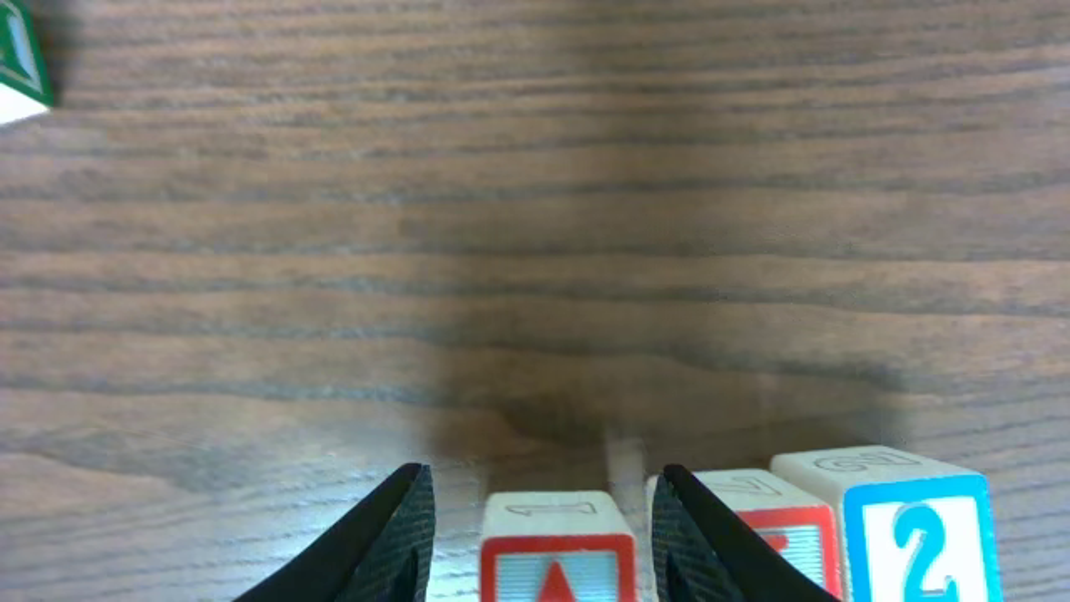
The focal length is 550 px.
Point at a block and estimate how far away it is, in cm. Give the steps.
Pixel: (559, 540)
Endpoints: (482, 546), (634, 546)
Span in pixels = 634 - 482 = 152 px
Real span ~ 2.8 cm
Depth = focal length * real span / span in pixels = 550 * 2.8 / 152 = 10.1 cm
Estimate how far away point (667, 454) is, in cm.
13.2
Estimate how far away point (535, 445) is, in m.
0.131
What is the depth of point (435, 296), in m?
0.133
